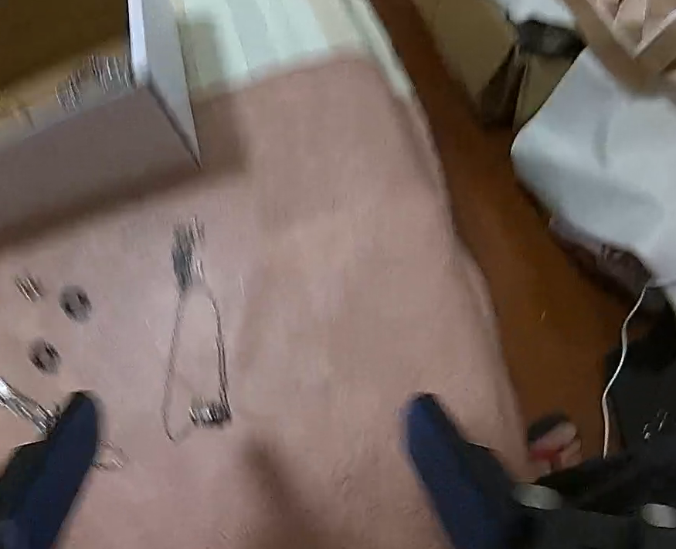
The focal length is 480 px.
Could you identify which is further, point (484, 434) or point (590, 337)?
point (590, 337)

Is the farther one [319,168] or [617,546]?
[319,168]

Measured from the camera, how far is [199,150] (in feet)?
0.71

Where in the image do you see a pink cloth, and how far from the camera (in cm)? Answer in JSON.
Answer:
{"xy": [295, 289], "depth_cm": 19.7}

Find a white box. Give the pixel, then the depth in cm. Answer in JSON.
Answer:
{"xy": [23, 165], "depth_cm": 17.0}

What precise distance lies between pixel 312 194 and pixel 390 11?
75.3 cm

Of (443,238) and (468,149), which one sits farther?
(468,149)

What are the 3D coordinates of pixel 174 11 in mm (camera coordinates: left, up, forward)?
(95, 164, 251)

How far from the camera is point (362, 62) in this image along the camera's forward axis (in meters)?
0.23

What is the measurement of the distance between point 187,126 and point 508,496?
19.4 cm

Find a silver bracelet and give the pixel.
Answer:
(0, 393)

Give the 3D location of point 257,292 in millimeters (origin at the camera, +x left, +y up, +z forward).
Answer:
(33, -7, 197)

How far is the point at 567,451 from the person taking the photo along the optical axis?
20.94 inches

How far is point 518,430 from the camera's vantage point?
0.604 ft

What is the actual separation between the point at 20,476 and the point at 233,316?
0.13 meters

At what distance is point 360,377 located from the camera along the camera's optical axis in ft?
0.61

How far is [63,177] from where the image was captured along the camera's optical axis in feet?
0.62

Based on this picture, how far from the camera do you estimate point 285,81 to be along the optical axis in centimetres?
22.8

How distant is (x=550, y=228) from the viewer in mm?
623

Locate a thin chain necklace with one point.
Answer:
(195, 334)

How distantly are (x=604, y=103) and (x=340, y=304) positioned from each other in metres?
0.52
